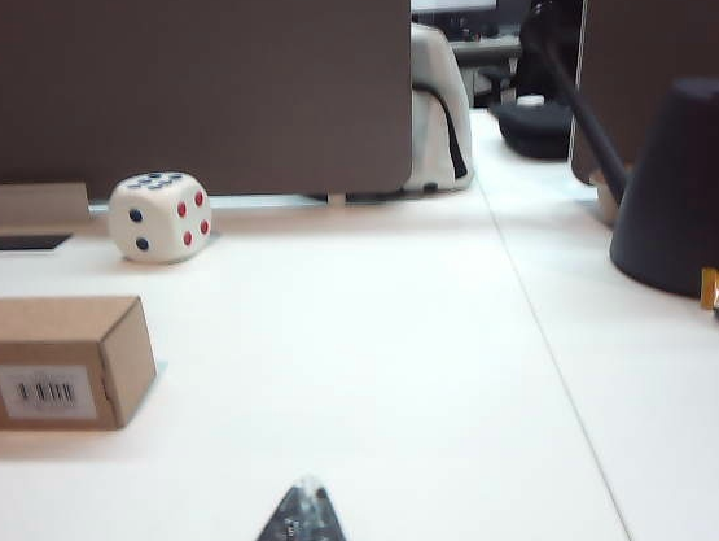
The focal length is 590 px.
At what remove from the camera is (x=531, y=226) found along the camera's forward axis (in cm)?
68.9

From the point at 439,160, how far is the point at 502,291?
0.302 metres

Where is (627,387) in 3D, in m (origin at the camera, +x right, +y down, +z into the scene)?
(0.182, 0.079, 0.403)

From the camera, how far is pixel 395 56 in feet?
2.261

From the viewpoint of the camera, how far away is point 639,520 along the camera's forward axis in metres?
0.303

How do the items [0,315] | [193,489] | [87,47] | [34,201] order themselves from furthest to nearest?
[34,201]
[87,47]
[0,315]
[193,489]

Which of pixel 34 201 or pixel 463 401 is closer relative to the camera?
pixel 463 401

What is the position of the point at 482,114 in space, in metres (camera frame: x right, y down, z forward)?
(0.276, -0.349, 1.317)

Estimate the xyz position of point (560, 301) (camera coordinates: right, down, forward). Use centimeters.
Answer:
(17.7, 2.7, 51.9)

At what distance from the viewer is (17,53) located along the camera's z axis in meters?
0.717

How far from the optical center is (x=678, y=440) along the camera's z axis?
354 millimetres

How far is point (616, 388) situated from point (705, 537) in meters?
0.124

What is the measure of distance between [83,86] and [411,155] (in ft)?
1.362

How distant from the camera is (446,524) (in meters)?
0.306

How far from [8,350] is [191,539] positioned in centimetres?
17.0

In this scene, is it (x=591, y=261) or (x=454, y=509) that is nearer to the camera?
(x=454, y=509)

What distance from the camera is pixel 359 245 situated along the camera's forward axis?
0.659 metres

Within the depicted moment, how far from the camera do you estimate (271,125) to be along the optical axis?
2.420ft

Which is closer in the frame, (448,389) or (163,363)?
(448,389)

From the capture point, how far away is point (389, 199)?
80.8cm

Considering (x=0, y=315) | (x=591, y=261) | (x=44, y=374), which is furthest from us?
(x=591, y=261)

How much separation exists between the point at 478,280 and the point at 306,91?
0.326 meters

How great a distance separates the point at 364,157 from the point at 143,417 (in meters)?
0.452
